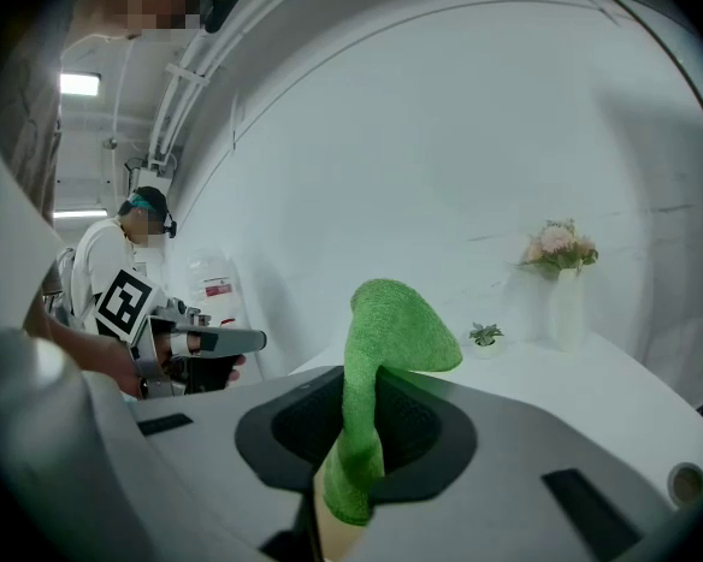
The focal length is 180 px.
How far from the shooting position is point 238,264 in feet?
3.65

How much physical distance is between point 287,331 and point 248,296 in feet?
1.31

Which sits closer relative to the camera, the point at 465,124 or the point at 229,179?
the point at 465,124

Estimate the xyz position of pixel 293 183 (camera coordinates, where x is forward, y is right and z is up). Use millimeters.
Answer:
(766, -276, 449)

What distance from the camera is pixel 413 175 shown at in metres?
0.49

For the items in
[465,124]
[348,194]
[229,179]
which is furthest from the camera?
[229,179]

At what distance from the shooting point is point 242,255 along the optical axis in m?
1.07

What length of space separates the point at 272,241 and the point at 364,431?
938mm

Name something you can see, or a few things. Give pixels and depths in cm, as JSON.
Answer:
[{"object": "green cloth", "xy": [390, 319], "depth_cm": 10.3}]

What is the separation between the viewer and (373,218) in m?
0.58

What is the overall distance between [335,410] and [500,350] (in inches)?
19.54

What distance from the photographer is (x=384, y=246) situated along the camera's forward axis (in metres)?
0.57

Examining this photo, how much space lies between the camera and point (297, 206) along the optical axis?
0.76m

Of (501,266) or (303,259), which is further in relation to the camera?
(303,259)

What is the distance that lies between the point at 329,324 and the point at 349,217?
17.11 inches

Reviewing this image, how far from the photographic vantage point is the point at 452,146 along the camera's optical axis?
41.8 cm

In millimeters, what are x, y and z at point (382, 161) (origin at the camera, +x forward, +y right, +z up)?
(539, 99, 402)

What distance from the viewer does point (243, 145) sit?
1.00 metres
